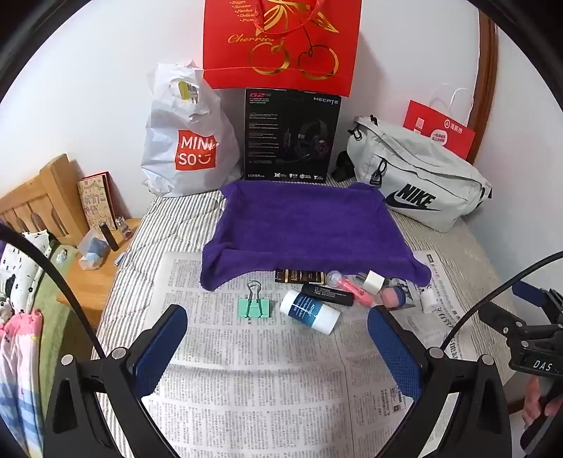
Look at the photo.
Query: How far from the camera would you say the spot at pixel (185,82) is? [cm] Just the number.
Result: 25.6
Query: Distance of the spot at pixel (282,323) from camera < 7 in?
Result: No.
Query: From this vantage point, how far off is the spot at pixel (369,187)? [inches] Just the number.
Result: 18.2
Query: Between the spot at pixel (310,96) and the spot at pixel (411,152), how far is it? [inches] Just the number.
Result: 10.4
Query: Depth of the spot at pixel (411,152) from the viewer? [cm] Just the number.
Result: 40.6
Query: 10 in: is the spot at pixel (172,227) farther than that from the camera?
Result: Yes.
